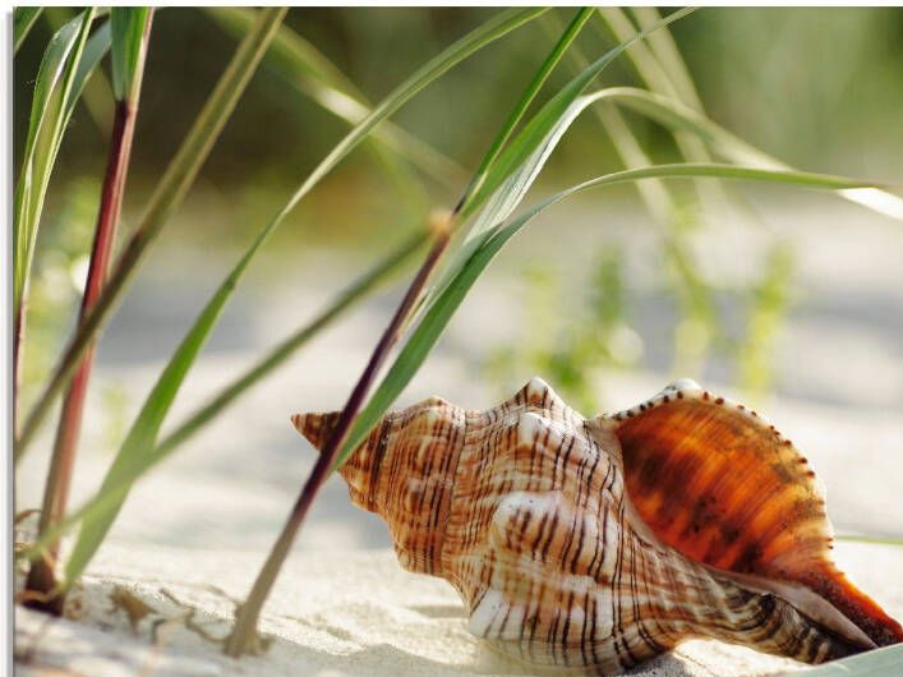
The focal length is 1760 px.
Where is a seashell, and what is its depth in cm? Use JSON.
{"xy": [613, 526], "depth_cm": 33.1}
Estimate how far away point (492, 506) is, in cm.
33.2
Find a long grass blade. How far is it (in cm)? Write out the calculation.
Pixel: (377, 362)
Edges: (229, 653), (586, 9)
Size in the image = √((586 − 229)² + (653 − 9)²) = 736 px
Real size ≈ 12.3 cm
Depth = focal length × real size / size in the image = 1760 × 12.3 / 736 = 29.4 cm
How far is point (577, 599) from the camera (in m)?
0.327
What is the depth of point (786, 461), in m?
0.345
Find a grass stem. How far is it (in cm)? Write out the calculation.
Pixel: (88, 357)
Edges: (37, 607), (150, 9)
Size in the image = √((150 − 37)² + (607 − 9)²) = 609 px
Real size ≈ 10.4 cm
Depth = focal length × real size / size in the image = 1760 × 10.4 / 609 = 30.1 cm
